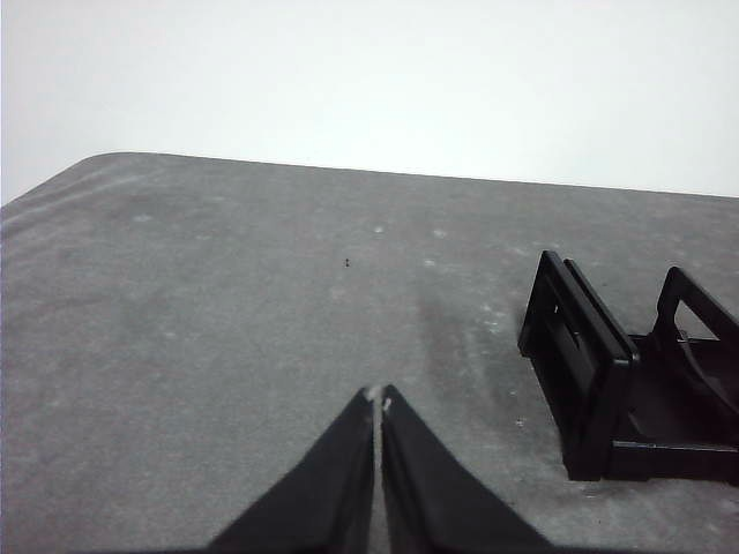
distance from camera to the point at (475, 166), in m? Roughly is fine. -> Looking through the camera, the point at (475, 166) is about 0.72 meters away.
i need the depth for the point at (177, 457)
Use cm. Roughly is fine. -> From the viewpoint of this photo, the point at (177, 457) is 27 centimeters away.
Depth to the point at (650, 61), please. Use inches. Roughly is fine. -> The distance between the lens and the point at (650, 61) is 26 inches.
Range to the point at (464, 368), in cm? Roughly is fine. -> The point at (464, 368) appears at a camera distance of 36 centimeters.
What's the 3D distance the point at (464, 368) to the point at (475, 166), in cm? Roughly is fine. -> The actual distance between the point at (464, 368) and the point at (475, 166) is close to 43 centimeters.
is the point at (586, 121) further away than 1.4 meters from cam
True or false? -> false
